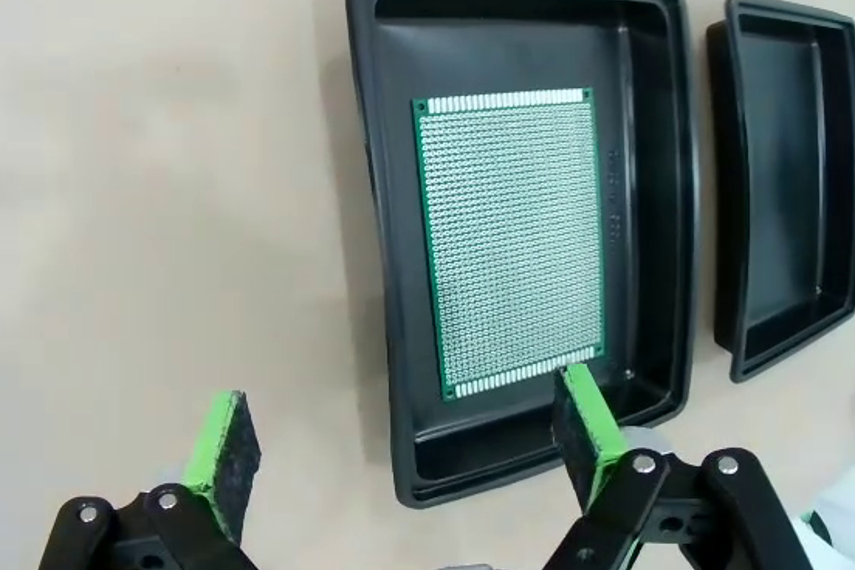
### nearer the camera? the black tray at pixel (782, 59) or the green board at pixel (507, 160)
the green board

### What would the green board at pixel (507, 160) measure tip to tip?
11.8 cm

